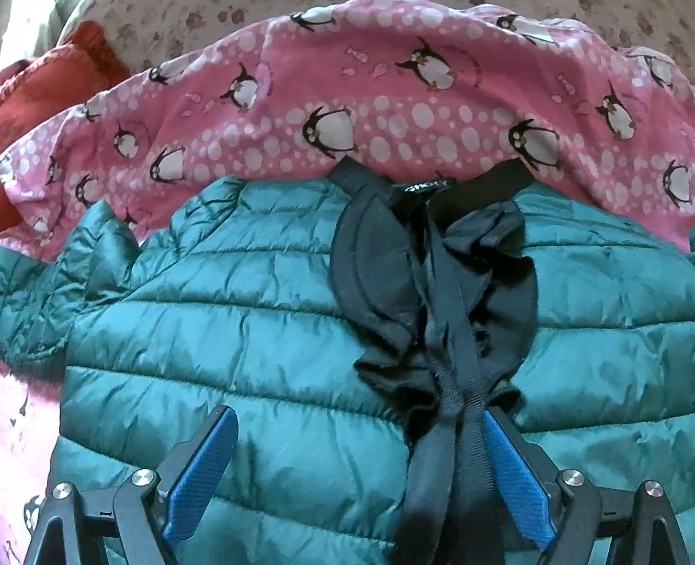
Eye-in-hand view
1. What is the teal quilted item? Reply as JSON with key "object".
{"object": "puffer jacket"}
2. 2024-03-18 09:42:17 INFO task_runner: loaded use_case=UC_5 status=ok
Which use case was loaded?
UC_5
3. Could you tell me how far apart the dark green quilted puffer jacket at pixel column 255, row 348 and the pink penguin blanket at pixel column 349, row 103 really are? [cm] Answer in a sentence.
The distance from the dark green quilted puffer jacket at pixel column 255, row 348 to the pink penguin blanket at pixel column 349, row 103 is 23.6 cm.
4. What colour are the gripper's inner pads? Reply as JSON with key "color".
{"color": "blue"}
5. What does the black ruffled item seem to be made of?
It seems to be made of fabric.
